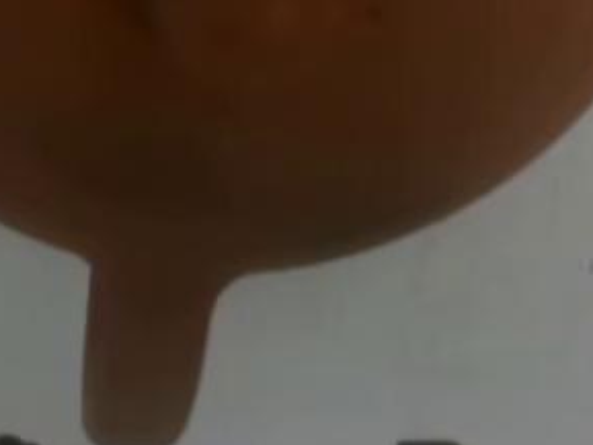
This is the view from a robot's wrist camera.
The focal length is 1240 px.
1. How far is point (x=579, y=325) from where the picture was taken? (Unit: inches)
8 in
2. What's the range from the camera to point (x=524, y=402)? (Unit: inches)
8 in
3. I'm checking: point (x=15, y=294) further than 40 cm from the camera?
no
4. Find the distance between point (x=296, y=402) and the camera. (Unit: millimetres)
210 mm
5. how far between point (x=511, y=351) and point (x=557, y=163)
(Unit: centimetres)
4 cm
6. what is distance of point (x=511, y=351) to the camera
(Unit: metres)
0.21 m
